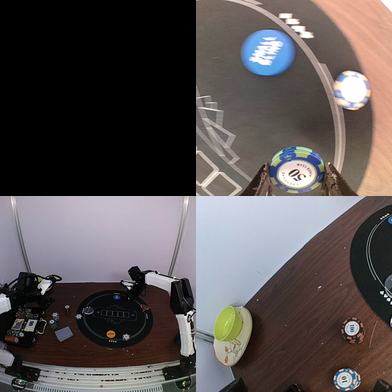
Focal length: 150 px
How far are you from the saucer seen at <232, 352>? Measure from the fingertips. Report lengths in mm. Leave out the unit.
410
